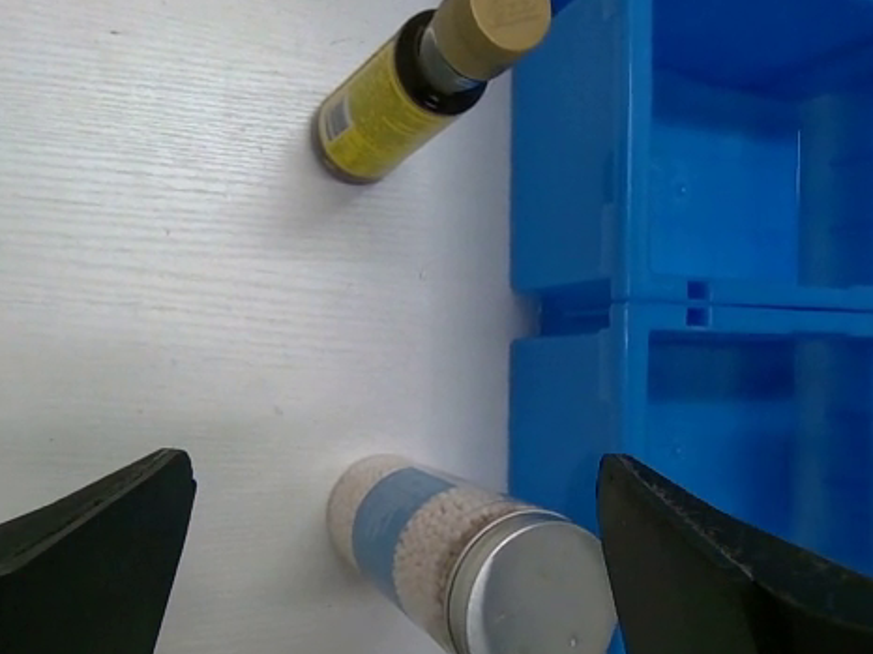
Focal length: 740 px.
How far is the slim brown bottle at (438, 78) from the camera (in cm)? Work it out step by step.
Actual size ≈ 3.4 cm
Edge pixels: (396, 34), (467, 109)
Size in the image = √((467 − 396)² + (109 − 34)²) = 103 px
Depth = focal length × actual size ÷ size in the image = 740 × 3.4 ÷ 103 = 24.4 cm
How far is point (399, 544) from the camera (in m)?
0.269
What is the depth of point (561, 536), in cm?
23.1
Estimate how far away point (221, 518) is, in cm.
33.6
